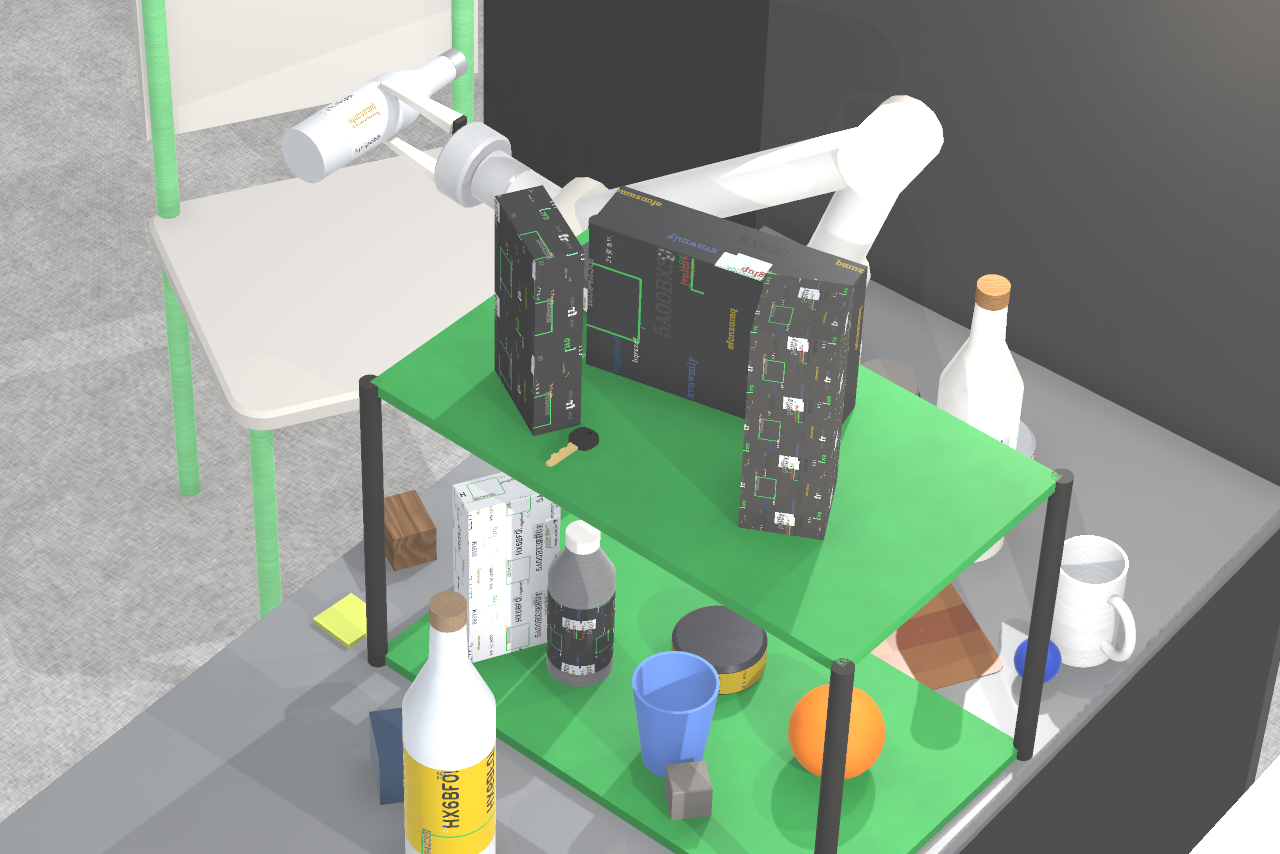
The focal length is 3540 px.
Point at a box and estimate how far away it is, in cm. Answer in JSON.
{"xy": [503, 562], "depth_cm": 308.0}
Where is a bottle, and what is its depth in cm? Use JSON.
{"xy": [581, 609], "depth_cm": 306.5}
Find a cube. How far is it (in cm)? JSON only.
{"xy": [688, 790], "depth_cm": 299.2}
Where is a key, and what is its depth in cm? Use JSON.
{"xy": [576, 442], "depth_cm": 289.0}
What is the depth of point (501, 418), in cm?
291.5
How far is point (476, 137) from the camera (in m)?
3.532
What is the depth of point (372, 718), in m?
3.030
